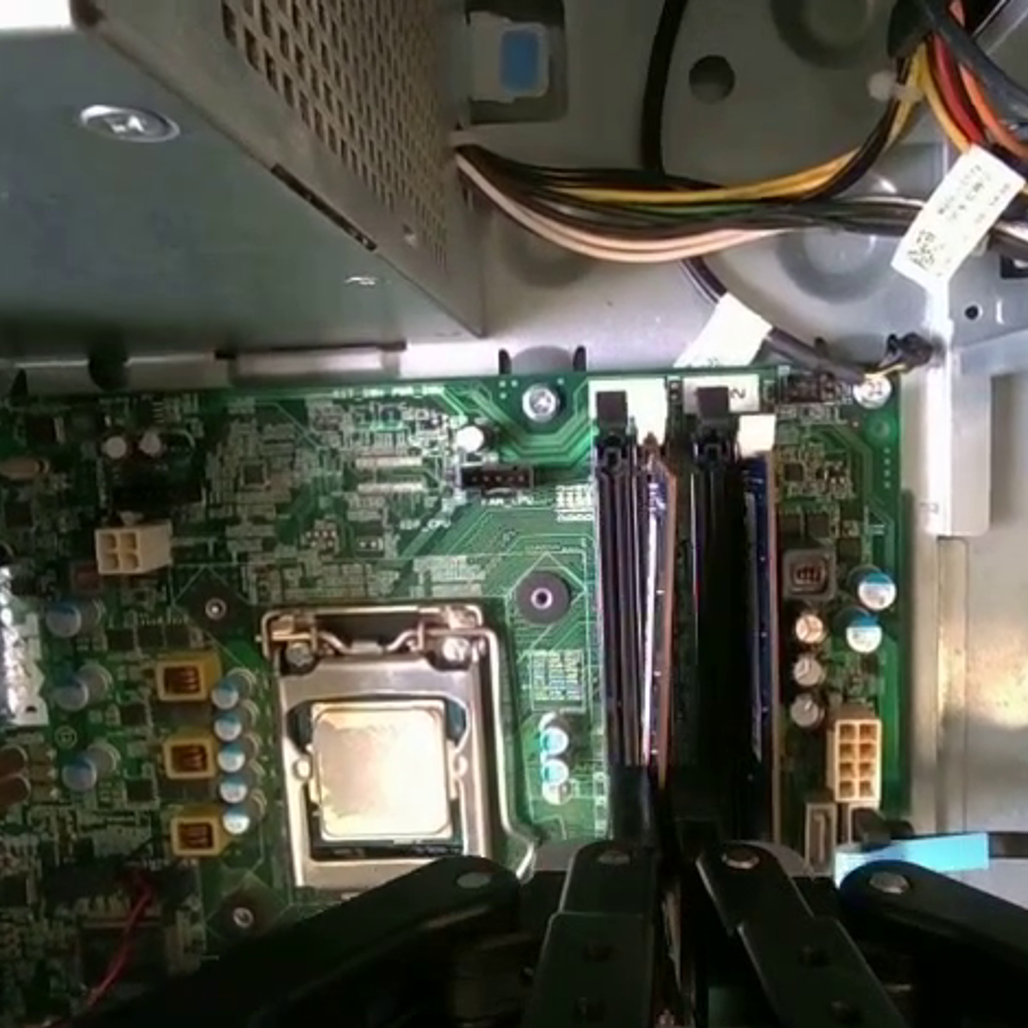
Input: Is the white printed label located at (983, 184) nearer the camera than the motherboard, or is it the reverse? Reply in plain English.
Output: That's the white printed label.
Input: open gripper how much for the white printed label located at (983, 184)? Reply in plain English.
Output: roughly 1.3 cm
